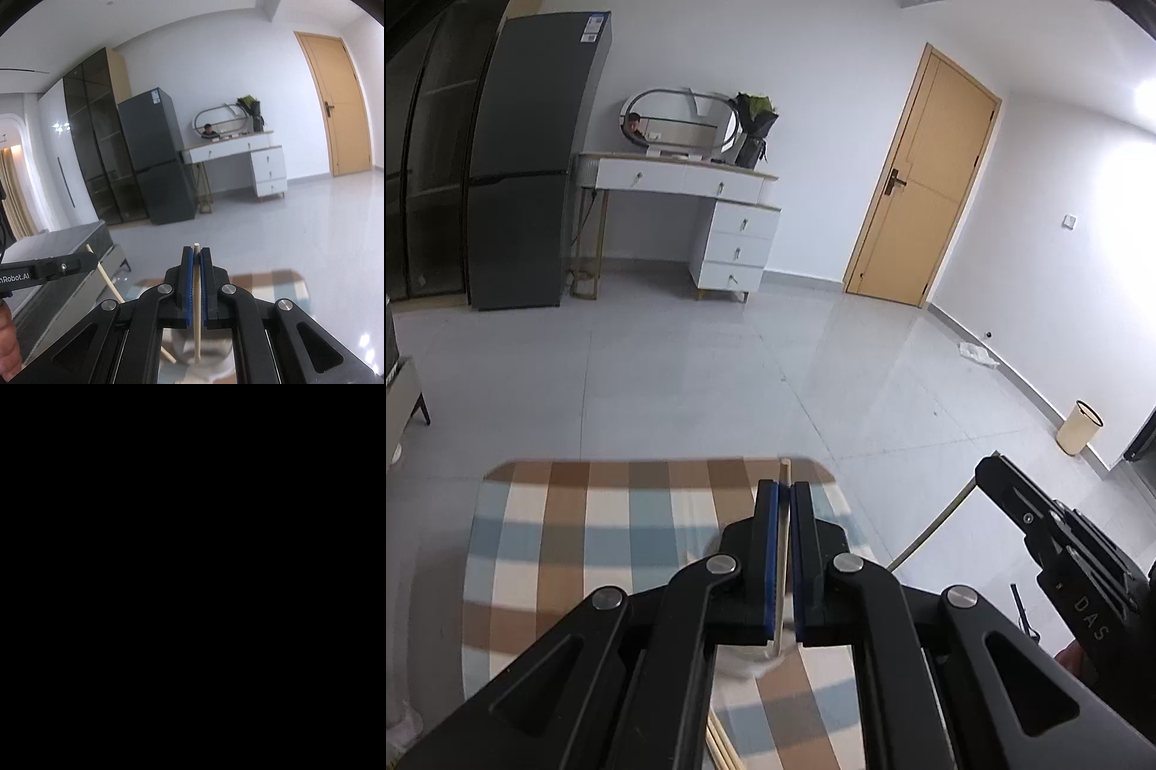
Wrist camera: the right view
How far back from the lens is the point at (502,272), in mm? About 1243 millimeters
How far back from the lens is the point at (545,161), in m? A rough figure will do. About 1.05 meters
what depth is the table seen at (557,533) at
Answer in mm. About 388 millimeters
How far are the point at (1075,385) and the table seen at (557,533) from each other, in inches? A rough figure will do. About 107 inches
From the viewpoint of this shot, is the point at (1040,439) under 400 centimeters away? Yes
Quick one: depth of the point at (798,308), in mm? About 2142 millimeters
